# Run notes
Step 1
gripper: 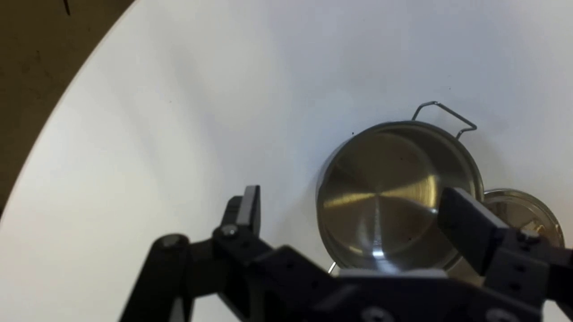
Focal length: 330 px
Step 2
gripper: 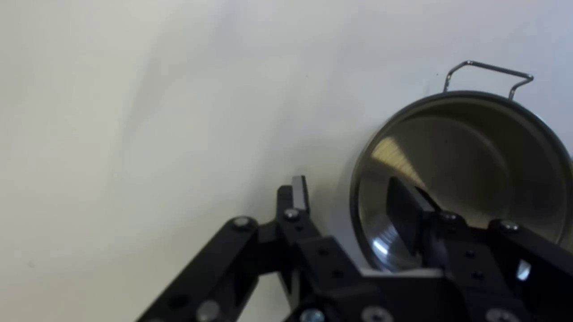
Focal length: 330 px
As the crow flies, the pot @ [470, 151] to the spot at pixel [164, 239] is 186mm.
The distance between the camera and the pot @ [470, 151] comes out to 182mm.
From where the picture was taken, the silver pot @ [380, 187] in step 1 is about 216mm away.
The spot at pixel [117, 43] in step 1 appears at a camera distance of 208mm.
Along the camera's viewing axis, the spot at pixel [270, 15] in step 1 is 212mm out.
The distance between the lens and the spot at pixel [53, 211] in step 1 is 217mm.
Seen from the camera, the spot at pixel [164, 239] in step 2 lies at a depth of 202mm.
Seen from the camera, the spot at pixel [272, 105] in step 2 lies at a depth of 198mm.
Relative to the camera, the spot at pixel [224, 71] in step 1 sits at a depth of 214mm.
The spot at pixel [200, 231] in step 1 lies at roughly 225mm from the camera.
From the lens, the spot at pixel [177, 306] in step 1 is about 81mm away.
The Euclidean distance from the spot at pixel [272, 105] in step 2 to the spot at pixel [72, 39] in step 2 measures 131mm.
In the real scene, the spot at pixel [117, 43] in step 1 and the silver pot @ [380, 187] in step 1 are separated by 192mm, point to point.
